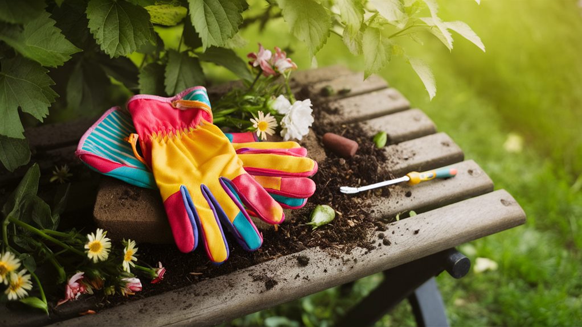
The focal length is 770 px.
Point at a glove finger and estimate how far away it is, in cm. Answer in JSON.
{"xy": [278, 165], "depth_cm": 100.6}
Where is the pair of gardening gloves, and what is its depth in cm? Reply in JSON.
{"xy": [200, 168], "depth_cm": 99.8}
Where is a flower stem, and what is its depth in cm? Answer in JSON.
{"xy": [45, 236], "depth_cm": 93.0}
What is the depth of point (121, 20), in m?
0.98
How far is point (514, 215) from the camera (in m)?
1.08
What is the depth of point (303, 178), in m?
1.00
